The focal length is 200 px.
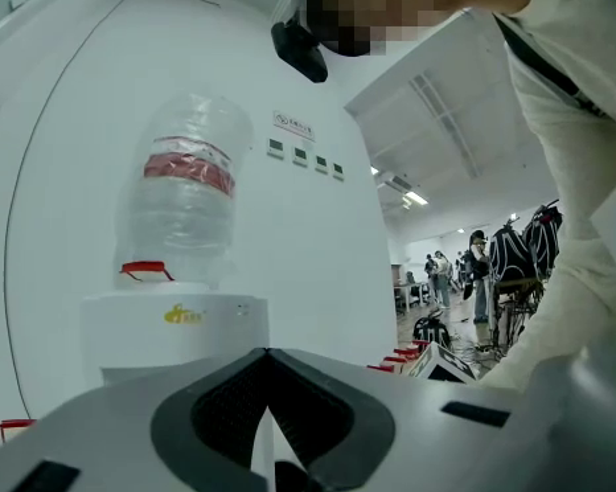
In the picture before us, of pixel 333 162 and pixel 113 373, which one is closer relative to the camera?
pixel 113 373

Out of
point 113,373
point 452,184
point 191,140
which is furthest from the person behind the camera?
point 452,184

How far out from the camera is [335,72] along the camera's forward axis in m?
1.575

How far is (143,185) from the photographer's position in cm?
29.9

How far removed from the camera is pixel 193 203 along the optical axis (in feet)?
1.108

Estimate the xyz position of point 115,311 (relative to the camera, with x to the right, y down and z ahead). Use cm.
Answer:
(-26.1, 9.2, 19.0)

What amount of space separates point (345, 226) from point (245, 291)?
648 mm

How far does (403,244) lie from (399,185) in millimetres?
2596

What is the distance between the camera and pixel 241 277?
631 millimetres

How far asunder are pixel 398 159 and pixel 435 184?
195.6 cm

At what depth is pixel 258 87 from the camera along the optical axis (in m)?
0.875

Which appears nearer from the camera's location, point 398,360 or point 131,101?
point 131,101

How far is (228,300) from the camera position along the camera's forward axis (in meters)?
0.305

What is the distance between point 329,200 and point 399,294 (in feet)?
20.053

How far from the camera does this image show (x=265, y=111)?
866mm

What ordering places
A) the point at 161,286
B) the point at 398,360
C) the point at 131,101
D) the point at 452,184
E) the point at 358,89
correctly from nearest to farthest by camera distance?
the point at 161,286
the point at 131,101
the point at 398,360
the point at 358,89
the point at 452,184

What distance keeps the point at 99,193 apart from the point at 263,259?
0.576 metres

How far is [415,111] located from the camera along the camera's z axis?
3.026 meters

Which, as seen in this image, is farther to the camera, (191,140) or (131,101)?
(131,101)

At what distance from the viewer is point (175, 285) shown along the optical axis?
0.965 ft

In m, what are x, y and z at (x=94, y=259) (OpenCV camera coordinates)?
(-0.556, 0.036, 0.345)

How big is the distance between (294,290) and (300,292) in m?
0.034

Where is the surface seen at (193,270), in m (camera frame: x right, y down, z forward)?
(-0.216, 0.047, 0.336)
